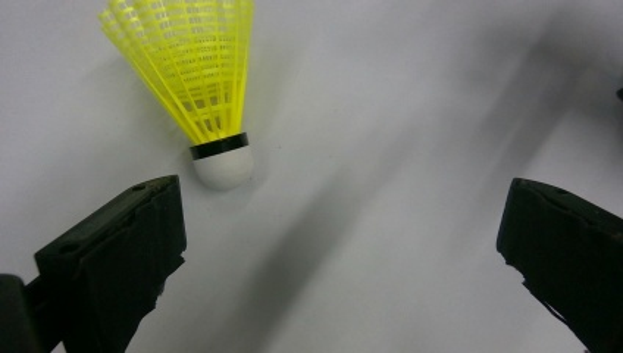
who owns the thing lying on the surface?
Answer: i can't tell who owns it from a photo.
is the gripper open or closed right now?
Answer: it's open, with a wide gap between the two fingers.
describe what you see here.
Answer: a yellow shuttlecock with a white tip and a black band lies on a plain, pale grey surface. two dark gripper fingers come in from the left and right, and there are soft shadows across the surface. a bit of something dark also shows at the right edge.
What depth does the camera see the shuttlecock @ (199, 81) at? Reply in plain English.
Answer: About 5.0 inches from the camera.
